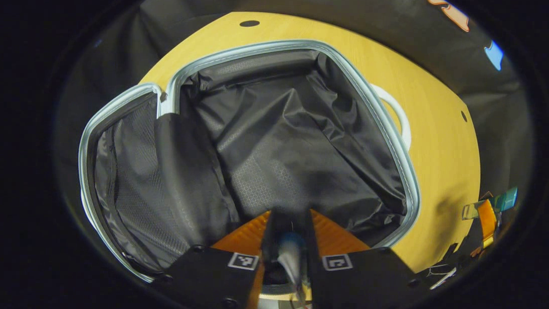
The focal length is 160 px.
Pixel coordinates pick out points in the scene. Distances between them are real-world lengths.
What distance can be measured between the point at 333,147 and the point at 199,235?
0.631ft

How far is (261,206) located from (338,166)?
11.3 cm

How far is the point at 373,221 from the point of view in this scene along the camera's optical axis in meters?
0.16

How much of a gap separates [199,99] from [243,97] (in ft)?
0.21

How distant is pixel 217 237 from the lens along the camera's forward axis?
117 millimetres

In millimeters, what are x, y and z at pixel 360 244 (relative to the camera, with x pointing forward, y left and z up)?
(75, -51, -65)

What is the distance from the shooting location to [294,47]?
0.561 feet

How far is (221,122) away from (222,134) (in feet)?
0.06

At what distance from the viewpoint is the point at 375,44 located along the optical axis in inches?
11.37

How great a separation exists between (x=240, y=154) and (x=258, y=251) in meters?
0.14

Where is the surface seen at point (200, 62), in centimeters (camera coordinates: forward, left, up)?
(15.3, 9.5, 12.6)

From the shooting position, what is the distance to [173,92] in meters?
0.14

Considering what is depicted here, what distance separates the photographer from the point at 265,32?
0.900 ft

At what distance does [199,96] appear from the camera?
0.19 meters

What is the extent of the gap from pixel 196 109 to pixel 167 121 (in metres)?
0.07

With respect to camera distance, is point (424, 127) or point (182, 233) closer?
point (182, 233)

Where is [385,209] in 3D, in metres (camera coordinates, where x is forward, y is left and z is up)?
(0.167, -0.146, -0.086)

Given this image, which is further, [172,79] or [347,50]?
[347,50]

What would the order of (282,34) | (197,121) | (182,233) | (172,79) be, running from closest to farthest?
(182,233)
(172,79)
(197,121)
(282,34)

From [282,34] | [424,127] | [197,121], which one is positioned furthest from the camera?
[282,34]

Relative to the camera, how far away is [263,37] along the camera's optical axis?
26.9 cm

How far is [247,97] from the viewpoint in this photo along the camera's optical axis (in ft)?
0.69
